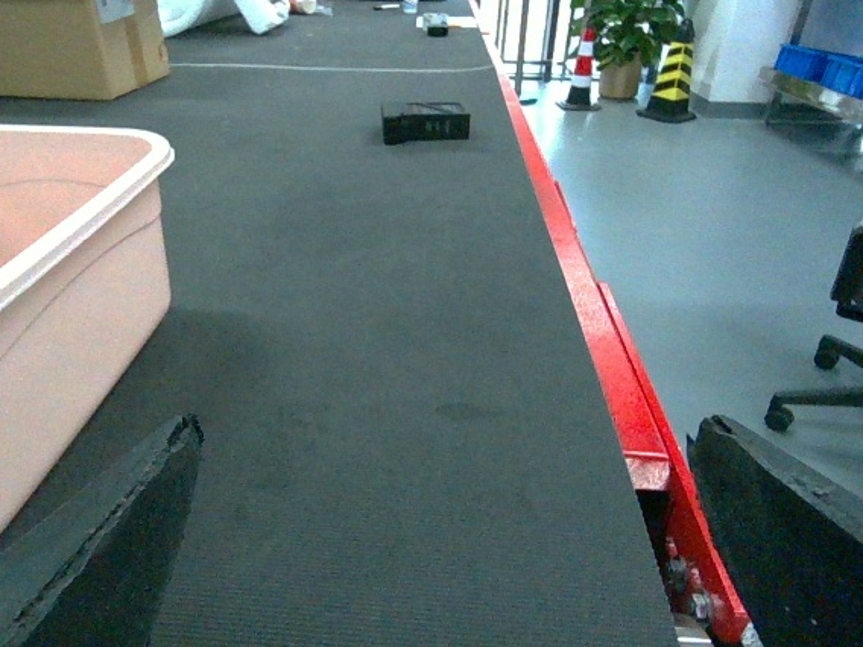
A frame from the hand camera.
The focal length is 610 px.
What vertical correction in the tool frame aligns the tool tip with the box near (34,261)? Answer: Down 6 centimeters.
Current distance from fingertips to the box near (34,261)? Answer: Roughly 27 centimeters.
